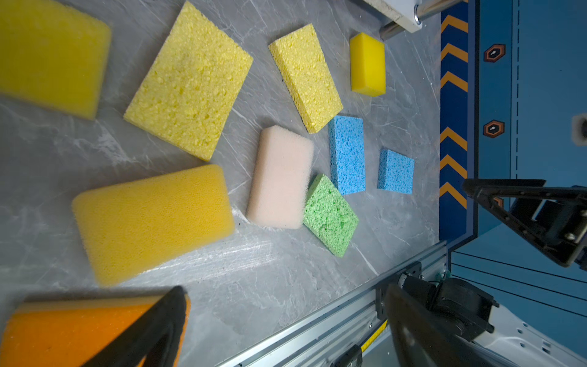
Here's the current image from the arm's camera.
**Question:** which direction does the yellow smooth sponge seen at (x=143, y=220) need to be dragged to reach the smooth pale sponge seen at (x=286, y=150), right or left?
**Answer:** right

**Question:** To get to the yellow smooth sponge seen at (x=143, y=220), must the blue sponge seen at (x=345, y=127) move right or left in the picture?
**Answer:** left

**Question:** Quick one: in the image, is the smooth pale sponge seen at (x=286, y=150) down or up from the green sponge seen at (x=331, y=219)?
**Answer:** up

